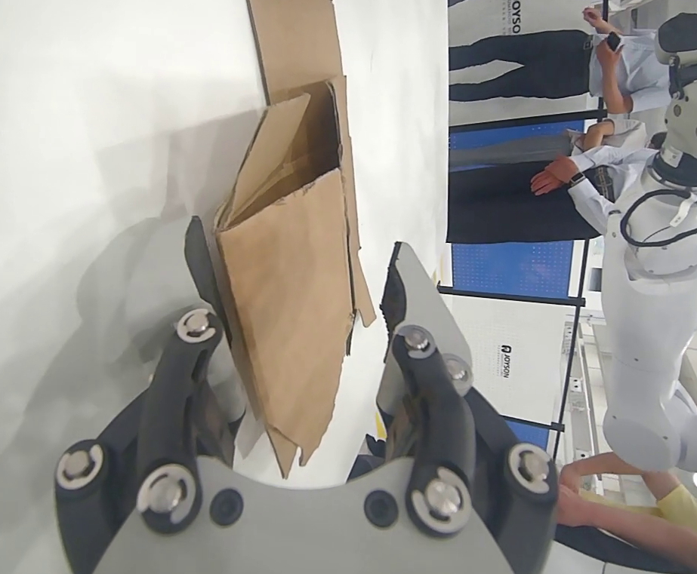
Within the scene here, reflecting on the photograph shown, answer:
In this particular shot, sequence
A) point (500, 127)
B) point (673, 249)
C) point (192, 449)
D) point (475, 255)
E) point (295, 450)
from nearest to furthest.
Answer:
point (192, 449), point (295, 450), point (673, 249), point (500, 127), point (475, 255)

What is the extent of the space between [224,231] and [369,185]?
198mm

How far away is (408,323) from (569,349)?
149.71 inches

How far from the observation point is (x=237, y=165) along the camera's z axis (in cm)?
13.7

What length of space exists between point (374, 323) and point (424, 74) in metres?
0.301

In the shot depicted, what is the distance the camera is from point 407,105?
1.163 ft

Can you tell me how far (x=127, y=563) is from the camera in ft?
0.161

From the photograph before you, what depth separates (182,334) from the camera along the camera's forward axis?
0.084 m

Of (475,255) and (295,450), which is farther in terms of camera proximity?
(475,255)

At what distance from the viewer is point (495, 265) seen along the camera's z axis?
331.2cm

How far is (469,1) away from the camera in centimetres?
240.3

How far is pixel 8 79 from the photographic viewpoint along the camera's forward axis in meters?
0.063

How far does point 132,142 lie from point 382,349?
301 mm

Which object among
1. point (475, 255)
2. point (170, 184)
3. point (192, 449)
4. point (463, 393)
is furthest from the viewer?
point (475, 255)

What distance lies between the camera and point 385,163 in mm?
308

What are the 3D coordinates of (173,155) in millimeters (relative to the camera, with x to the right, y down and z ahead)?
(-56, -42, 107)

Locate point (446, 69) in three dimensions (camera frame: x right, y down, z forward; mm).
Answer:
(148, -323, 520)

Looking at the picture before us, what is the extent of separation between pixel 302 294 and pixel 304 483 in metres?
0.148

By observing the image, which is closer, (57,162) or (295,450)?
(57,162)

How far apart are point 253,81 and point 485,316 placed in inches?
144.09

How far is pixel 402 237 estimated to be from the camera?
1.266 ft

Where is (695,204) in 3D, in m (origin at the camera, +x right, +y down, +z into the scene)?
(0.367, -0.086, 0.390)

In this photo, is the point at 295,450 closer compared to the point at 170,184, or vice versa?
the point at 170,184
